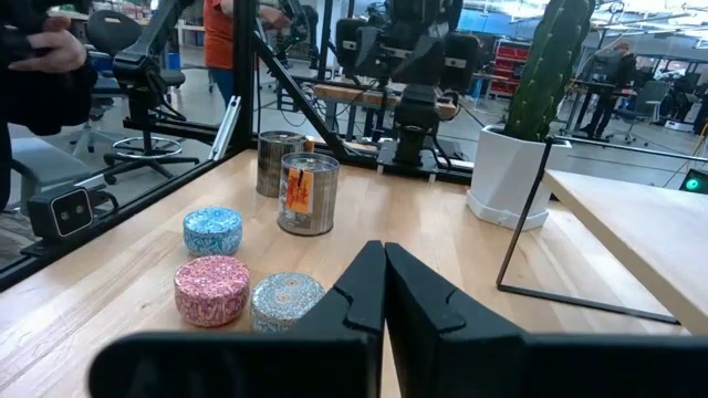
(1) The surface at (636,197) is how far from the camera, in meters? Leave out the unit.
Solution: 0.296
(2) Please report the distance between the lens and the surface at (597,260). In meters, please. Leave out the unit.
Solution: 0.507
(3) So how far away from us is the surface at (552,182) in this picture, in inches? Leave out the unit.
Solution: 12.3
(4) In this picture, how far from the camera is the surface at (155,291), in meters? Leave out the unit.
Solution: 0.338
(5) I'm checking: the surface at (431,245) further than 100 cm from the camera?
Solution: No
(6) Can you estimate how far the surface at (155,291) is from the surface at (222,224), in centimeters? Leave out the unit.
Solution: 9.1
